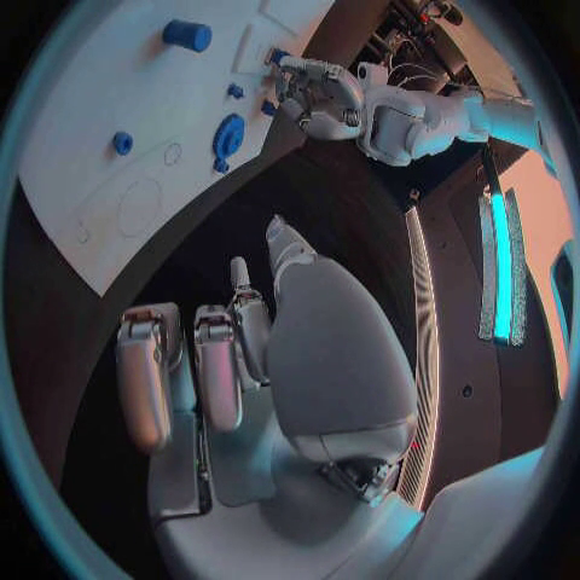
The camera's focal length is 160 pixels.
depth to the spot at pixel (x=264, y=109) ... 8.9 inches
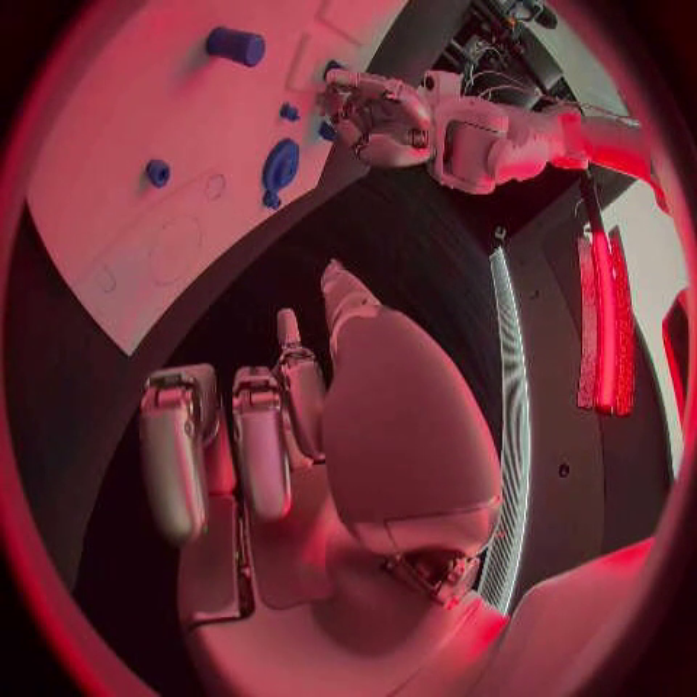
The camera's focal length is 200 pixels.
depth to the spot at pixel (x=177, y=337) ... 9.5 inches
